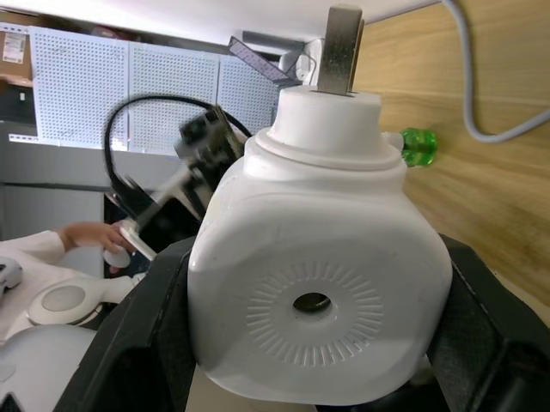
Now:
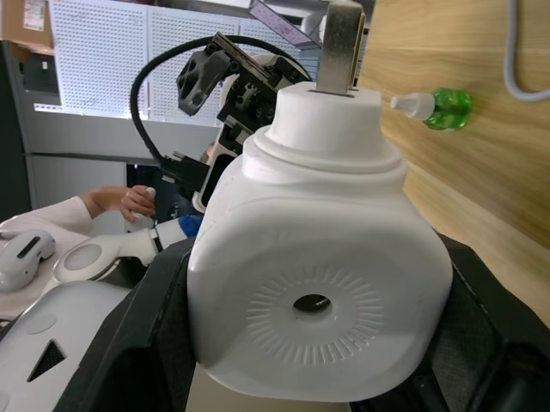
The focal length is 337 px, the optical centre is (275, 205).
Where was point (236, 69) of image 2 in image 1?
moved
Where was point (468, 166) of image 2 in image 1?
[437, 201]
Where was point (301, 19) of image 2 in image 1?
[279, 56]
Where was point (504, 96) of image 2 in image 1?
[465, 137]
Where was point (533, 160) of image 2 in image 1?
[494, 197]
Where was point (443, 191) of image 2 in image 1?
hidden
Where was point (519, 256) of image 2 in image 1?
hidden
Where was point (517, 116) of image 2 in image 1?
[478, 156]
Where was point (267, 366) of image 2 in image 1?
moved
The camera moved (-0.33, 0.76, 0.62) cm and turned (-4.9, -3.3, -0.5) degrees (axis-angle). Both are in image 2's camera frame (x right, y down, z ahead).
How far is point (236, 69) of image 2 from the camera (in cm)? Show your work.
In image 1: it moved, so can't triangulate
Depth by eye: about 17.5 cm
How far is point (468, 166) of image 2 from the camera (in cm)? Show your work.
In image 1: (437, 201)
Lens distortion: small
With the camera's turn undone = (437, 201) rotated by (4.9, 3.3, 0.5) degrees = (463, 173)
Disparity in y = 173 - 166 = 7 px, too small to triangulate
Depth by eye: about 34.5 cm
